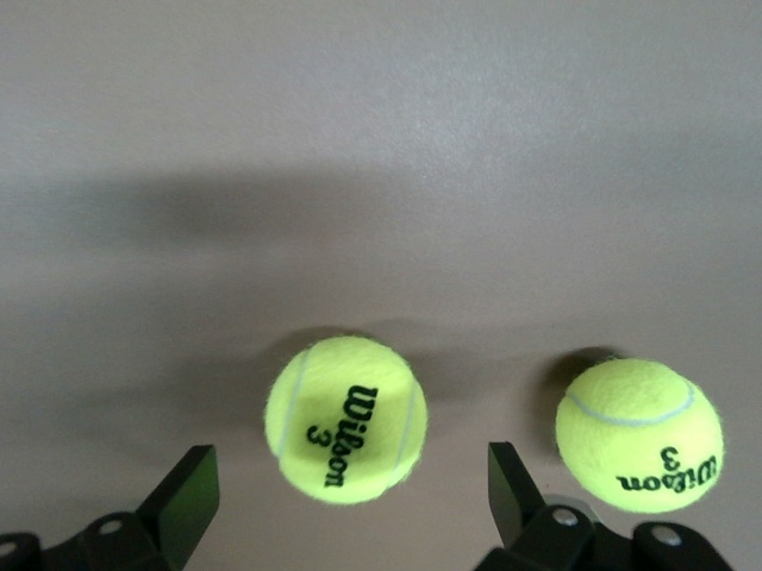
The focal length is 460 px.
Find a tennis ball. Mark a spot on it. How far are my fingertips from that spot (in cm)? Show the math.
Where the fingertips would meet: pixel (353, 455), depth ≈ 16.4 cm
Tennis ball: pixel (345, 411), depth ≈ 16.4 cm
Forward = object depth - fingertip depth = 16.4 - 16.4 = 0.0 cm
Right of the fingertips ≈ -0.3 cm
Down from the fingertips ≈ -1.6 cm
Straight-line distance = √(forward² + right² + down²) = √(0.0² + (-0.3)² + (-1.6)²) = 1.6 cm
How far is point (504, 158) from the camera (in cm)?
20.3
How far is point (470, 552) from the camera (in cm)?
25.8
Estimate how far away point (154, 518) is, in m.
0.113
